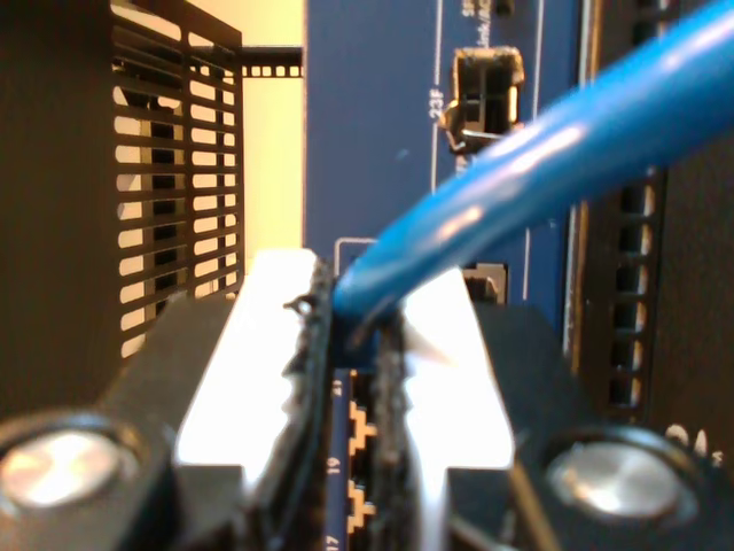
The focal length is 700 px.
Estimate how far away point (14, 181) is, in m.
0.270
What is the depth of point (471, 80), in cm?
10.9
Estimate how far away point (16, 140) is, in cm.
26.9
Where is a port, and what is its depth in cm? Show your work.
Location: (483, 109)
Edges: (474, 153), (490, 49)
Size in pixels = sqrt((490 - 474)^2 + (153 - 49)^2) = 105 px
Real size: about 1.6 cm
Distance from the camera = focal length * real size / size in pixels = 700 * 1.6 / 105 = 10.7 cm
